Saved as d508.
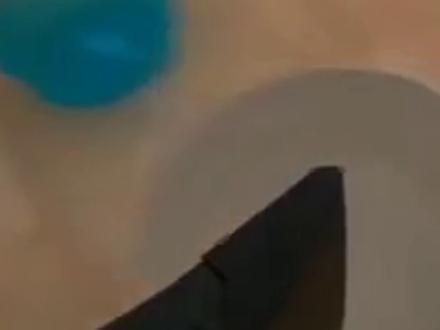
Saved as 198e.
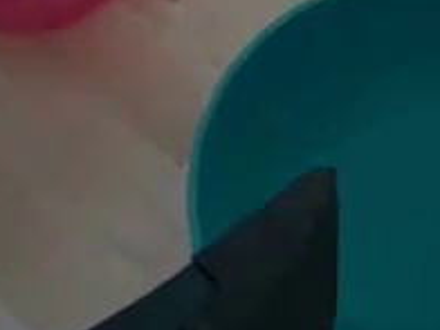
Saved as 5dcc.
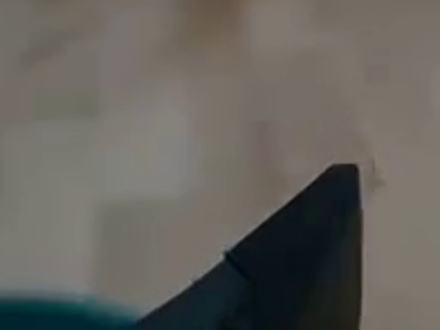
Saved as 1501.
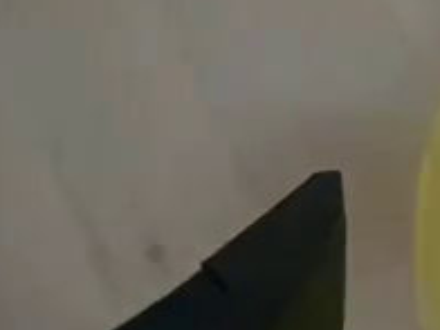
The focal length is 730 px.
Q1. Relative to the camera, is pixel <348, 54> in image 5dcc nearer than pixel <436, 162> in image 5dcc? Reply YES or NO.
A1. NO

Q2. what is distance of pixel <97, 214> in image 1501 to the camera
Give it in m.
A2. Approximately 0.192 m.

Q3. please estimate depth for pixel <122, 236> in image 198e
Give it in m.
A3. 0.330 m.

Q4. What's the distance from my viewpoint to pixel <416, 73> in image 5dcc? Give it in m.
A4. Somewhere near 0.430 m.

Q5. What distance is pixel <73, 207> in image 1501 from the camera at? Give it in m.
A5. 0.194 m, roughly.

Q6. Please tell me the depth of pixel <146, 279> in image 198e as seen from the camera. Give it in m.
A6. 0.323 m.

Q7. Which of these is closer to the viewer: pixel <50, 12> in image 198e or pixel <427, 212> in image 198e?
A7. The nearer one is pixel <427, 212> in image 198e.

